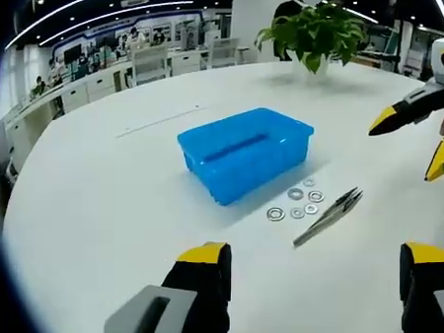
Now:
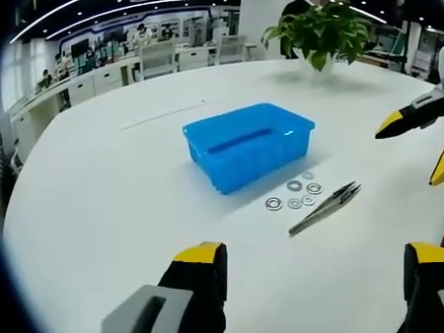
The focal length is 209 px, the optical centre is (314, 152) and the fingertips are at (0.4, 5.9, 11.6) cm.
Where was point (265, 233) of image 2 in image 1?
[268, 243]
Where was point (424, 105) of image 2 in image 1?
[417, 100]
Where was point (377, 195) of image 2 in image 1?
[377, 199]
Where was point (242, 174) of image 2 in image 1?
[240, 183]
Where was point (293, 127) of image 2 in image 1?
[291, 133]
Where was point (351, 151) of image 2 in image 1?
[350, 154]
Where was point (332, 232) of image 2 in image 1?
[335, 241]
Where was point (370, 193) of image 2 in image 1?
[371, 198]
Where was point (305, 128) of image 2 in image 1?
[304, 134]
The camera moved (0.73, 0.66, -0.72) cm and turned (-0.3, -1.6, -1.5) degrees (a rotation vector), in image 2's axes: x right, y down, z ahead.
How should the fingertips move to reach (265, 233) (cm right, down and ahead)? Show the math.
Match in image 1: (268, 243)
Lens distortion: too large to triangulate
Depth by eye ≈ 19.5 cm
Right of the camera ≈ -4.9 cm
Down from the camera ≈ 8.2 cm
From the fingertips = (right, down, depth) − fingertips = (-4.9, 8.2, 19.5) − (0.4, 5.9, 11.6) = (-5.3, 2.3, 7.9) cm
Would the fingertips close on that exact spot? no
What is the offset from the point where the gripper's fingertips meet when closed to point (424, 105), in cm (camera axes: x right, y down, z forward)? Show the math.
Match in image 1: (417, 100)
Lens distortion: too large to triangulate
Depth by eye ≈ 23.8 cm
Right of the camera ≈ 14.3 cm
Down from the camera ≈ -6.0 cm
From the fingertips = (right, down, depth) − fingertips = (14.3, -6.0, 23.8) − (0.4, 5.9, 11.6) = (13.9, -11.9, 12.2) cm
Would the fingertips close on that exact spot? no
